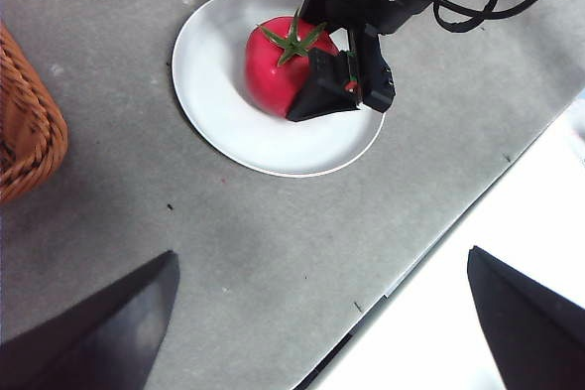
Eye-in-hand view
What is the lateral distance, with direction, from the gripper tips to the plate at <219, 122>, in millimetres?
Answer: left 85
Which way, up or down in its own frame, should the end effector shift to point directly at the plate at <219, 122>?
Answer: down
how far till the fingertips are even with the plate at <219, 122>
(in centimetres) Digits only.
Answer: 23.9
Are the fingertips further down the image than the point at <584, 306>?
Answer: no
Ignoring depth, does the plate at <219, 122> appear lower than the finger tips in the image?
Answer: no
